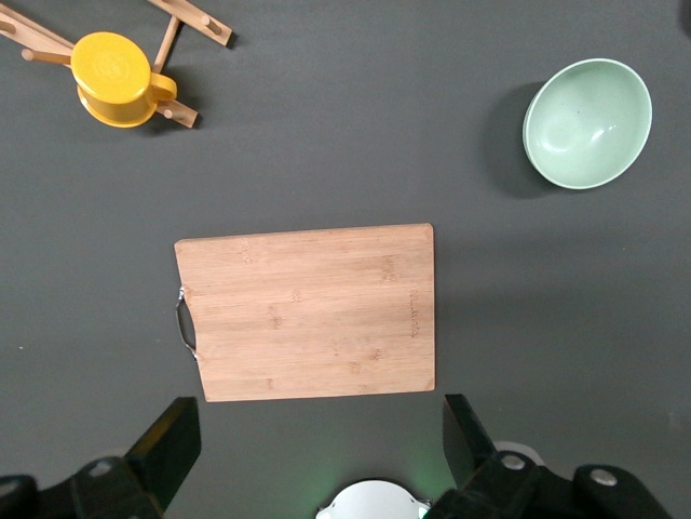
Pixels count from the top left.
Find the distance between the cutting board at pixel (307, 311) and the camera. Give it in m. 0.558 m
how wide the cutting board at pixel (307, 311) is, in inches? 12.9 in
